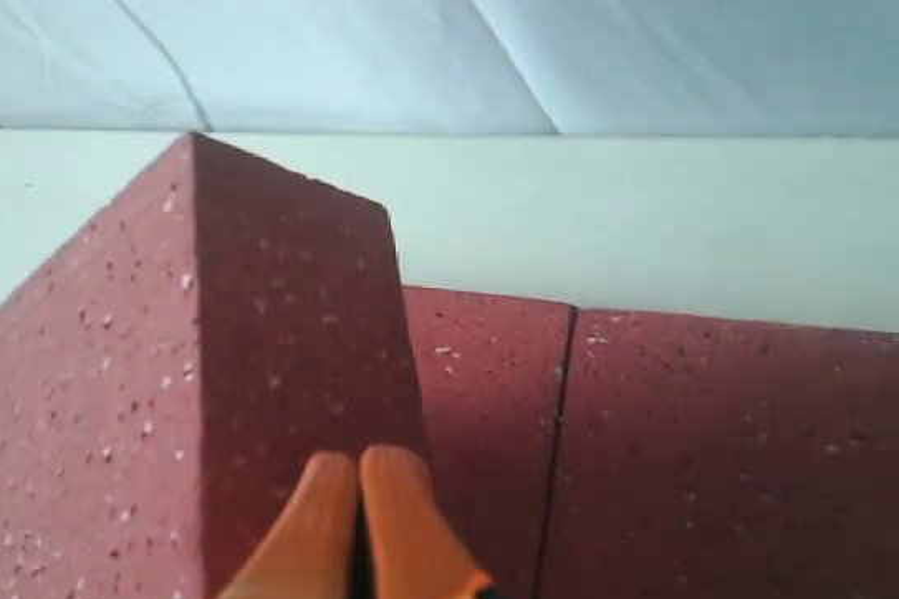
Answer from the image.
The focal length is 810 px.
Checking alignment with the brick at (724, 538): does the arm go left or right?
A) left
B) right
B
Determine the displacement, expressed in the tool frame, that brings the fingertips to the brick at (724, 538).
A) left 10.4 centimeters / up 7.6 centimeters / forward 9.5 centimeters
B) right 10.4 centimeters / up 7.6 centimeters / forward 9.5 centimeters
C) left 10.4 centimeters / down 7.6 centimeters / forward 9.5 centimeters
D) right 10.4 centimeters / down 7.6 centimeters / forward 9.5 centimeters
D
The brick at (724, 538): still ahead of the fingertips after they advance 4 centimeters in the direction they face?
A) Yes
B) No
A
